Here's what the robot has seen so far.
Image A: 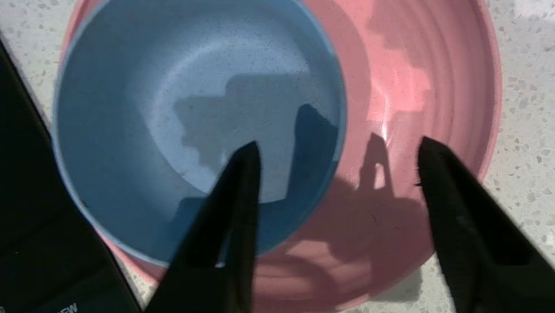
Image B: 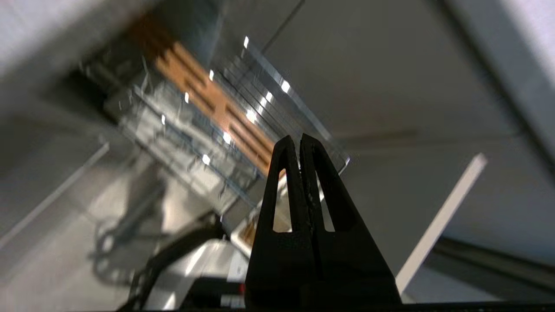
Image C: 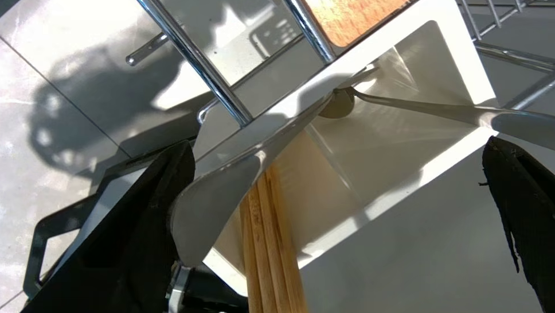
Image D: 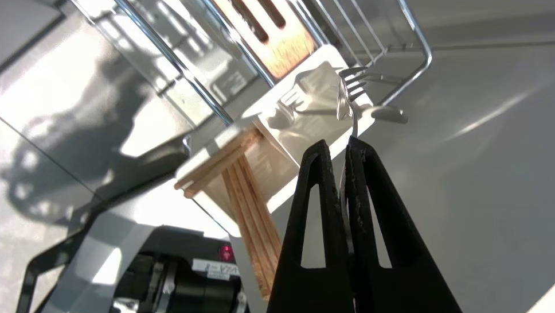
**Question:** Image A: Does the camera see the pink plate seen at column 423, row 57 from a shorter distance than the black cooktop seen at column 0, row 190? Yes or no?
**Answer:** yes

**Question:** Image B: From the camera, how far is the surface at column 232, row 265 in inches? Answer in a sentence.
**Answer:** The picture puts the surface at column 232, row 265 at a depth of 30.1 inches.

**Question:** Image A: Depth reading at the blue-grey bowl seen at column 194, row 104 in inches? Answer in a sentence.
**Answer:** The picture puts the blue-grey bowl seen at column 194, row 104 at a depth of 7.8 inches.

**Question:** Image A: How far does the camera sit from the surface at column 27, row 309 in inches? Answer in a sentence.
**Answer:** Looking through the camera, the surface at column 27, row 309 is about 8.6 inches away.

